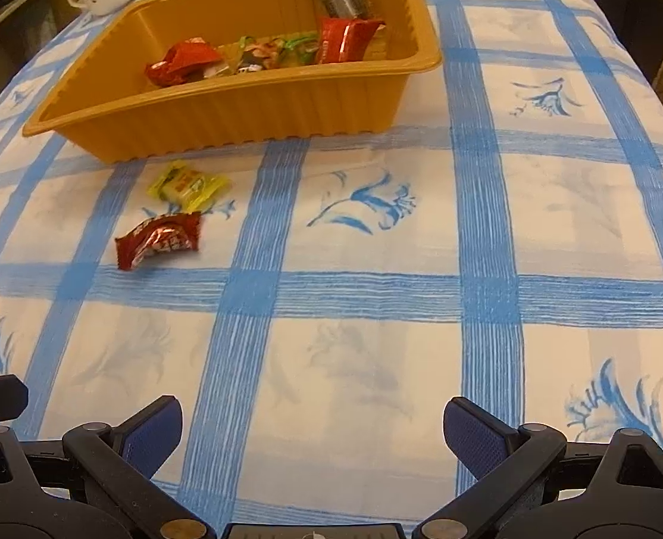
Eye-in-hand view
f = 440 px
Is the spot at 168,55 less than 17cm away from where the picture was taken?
No

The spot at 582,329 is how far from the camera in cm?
It's about 18.5cm away.

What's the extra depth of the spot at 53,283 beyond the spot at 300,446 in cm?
About 7.5cm further away.

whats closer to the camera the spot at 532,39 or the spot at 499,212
The spot at 499,212, it seems.

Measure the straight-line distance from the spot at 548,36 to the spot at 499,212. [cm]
approx 23.4cm

